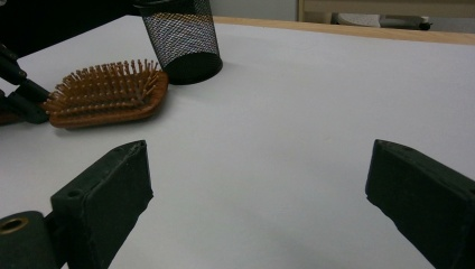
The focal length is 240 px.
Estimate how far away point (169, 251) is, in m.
0.149
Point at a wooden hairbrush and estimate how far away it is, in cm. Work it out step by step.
Location: (112, 92)
Opposite edges: (44, 102), (167, 85)
Size in pixels = √((167 - 44)² + (102 - 85)²) = 124 px
True size ≈ 14.2 cm
Distance from the camera = focal length × true size / size in pixels = 240 × 14.2 / 124 = 27.5 cm
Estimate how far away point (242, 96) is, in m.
0.269
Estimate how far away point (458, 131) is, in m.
0.190
